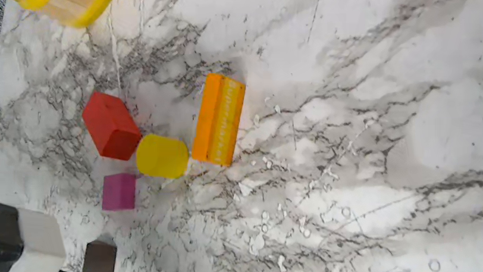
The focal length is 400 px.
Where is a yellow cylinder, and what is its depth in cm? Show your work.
Location: (163, 154)
Endpoints: (136, 152), (187, 161)
Size in pixels = sqrt((187 - 136)^2 + (161 - 152)^2) = 52 px
Physical size ≈ 4.0 cm
Depth = focal length * physical size / size in pixels = 400 * 4.0 / 52 = 30.8 cm
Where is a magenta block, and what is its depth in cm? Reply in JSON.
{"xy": [119, 184], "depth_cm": 35.4}
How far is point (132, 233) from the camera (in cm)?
35.8
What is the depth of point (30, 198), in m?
0.501
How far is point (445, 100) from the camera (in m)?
0.206
